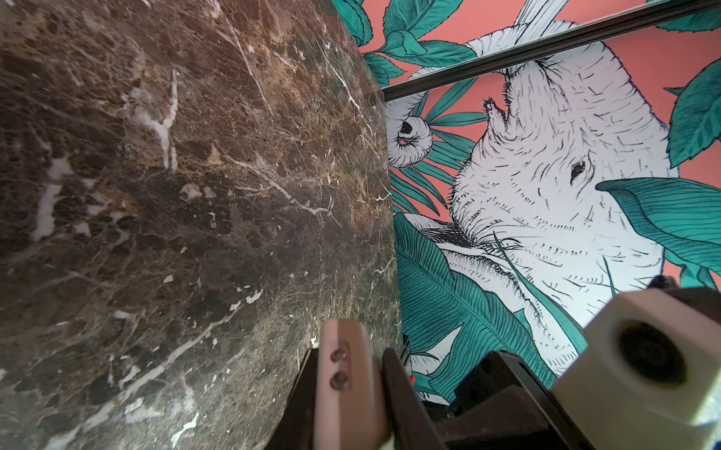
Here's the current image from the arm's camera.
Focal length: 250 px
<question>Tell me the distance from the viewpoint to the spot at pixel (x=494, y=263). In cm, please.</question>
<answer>about 70.3 cm</answer>
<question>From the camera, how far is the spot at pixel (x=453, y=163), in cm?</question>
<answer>about 76.3 cm</answer>
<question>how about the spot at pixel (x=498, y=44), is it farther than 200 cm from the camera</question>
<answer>no</answer>
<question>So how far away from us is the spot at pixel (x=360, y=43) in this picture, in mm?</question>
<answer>about 635 mm</answer>
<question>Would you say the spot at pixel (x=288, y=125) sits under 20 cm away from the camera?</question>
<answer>no</answer>
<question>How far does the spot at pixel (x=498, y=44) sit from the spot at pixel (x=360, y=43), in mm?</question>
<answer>about 380 mm</answer>
